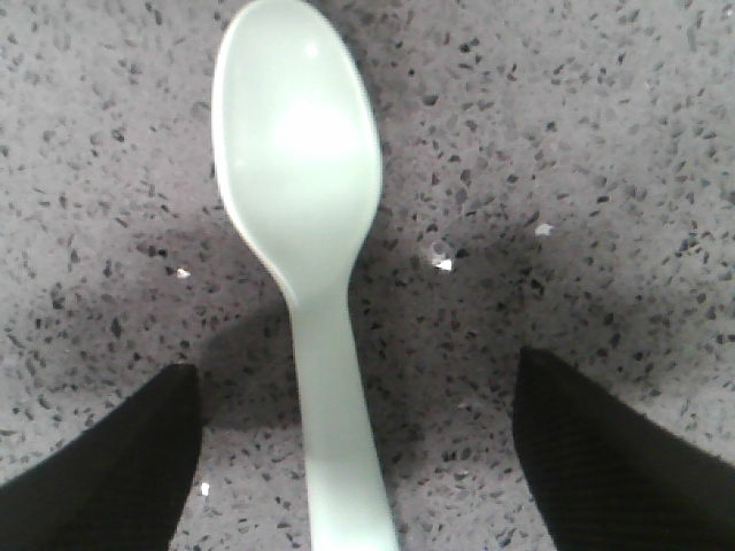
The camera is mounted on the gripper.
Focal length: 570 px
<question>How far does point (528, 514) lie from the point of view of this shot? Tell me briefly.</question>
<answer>144 mm, roughly.</answer>
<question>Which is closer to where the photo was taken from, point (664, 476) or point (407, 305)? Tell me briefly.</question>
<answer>That would be point (664, 476).</answer>
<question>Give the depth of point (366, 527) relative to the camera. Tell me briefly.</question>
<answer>Roughly 136 mm from the viewpoint.</answer>
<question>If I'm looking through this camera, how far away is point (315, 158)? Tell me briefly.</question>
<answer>Around 118 mm.</answer>
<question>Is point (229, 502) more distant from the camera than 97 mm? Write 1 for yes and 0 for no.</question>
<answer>1</answer>
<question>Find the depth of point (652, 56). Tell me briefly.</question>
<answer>About 125 mm.</answer>
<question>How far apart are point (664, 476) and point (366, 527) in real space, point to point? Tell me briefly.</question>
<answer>Just about 81 mm.</answer>
